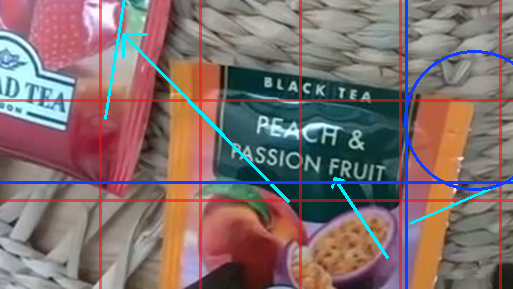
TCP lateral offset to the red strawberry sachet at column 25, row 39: left: 3.0 inches
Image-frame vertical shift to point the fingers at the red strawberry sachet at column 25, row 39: up
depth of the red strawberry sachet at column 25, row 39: 3.9 inches
